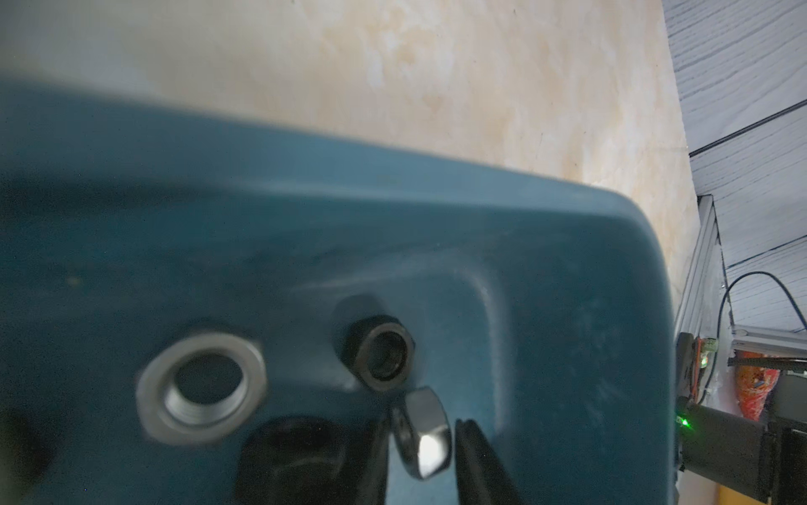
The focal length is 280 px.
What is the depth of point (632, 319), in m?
0.088
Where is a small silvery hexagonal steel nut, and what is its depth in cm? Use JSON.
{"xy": [421, 428], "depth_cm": 8.2}
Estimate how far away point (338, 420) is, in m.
0.090
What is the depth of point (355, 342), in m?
0.088
